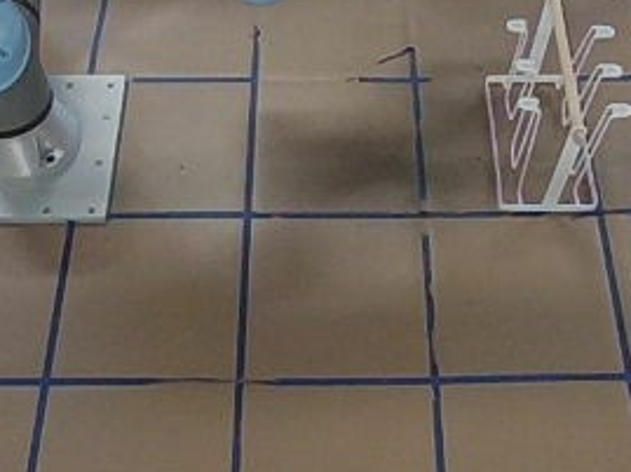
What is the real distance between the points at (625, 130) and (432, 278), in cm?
37.9
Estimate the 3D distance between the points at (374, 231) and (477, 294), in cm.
16.2
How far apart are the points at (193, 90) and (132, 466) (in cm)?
56.8
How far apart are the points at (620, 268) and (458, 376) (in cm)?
26.8
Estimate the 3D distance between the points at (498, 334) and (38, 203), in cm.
64.0
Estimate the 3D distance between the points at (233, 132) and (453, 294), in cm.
40.0
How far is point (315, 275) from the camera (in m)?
1.14
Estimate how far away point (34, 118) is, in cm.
111.9
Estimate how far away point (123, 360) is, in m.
1.08
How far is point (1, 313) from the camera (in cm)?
111.0
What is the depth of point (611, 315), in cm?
109.8
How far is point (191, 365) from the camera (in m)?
1.07
